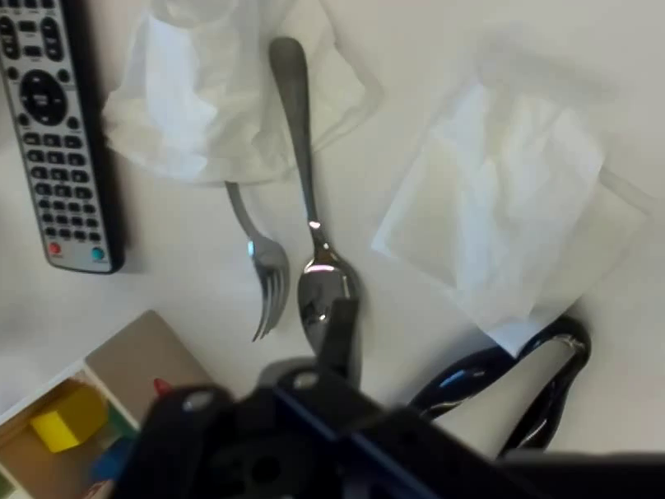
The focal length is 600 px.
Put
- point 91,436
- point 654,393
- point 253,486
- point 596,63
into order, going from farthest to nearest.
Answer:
1. point 91,436
2. point 654,393
3. point 596,63
4. point 253,486

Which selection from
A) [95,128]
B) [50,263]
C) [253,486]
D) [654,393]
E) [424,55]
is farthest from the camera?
[50,263]

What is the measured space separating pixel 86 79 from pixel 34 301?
0.18 m

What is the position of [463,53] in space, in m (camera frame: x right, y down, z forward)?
(0.063, -0.094, 0.285)

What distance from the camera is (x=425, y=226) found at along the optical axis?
31.2 cm

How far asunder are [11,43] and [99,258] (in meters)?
0.12

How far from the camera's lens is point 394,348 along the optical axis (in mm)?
360

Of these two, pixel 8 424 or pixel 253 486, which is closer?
pixel 253 486

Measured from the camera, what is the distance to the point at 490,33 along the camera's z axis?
0.913ft

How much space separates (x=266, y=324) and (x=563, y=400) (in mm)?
176

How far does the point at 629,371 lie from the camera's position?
315 millimetres

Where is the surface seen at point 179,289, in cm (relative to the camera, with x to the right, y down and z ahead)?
(-9.6, 2.5, 39.9)

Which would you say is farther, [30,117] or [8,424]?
[8,424]

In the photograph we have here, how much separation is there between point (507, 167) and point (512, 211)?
22mm

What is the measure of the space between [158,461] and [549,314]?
0.25 m

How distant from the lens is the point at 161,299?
40.7 cm

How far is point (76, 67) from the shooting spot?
0.34m

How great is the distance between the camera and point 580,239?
0.29 meters

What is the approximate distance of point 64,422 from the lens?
0.43 m

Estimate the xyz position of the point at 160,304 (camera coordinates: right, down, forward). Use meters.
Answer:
(-0.110, 0.036, 0.409)

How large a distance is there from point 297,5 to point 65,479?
35.8cm

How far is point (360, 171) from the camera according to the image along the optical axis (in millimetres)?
325

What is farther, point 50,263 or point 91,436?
point 91,436
